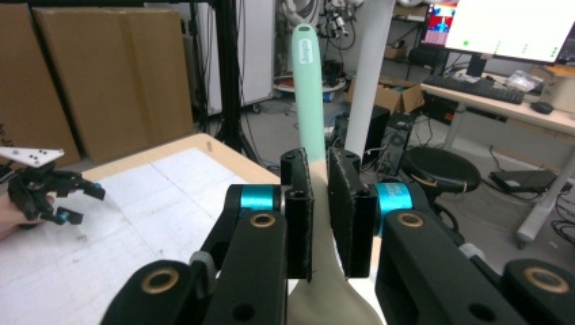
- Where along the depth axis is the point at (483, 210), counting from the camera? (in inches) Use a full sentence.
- Along the camera's viewing axis, the point at (483, 210) is 67.2 in out.
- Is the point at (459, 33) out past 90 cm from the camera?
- Yes
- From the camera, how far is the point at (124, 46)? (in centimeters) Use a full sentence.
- Looking through the camera, the point at (124, 46) is about 176.4 cm away.
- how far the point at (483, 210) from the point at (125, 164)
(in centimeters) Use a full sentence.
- The direct distance between the point at (483, 210) and the point at (125, 164) works out to 184.8 cm.
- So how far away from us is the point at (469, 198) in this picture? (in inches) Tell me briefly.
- The point at (469, 198) is at a depth of 71.0 in.
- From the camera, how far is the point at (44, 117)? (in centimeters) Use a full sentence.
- The distance from the camera to the point at (44, 117) is 166.2 cm.
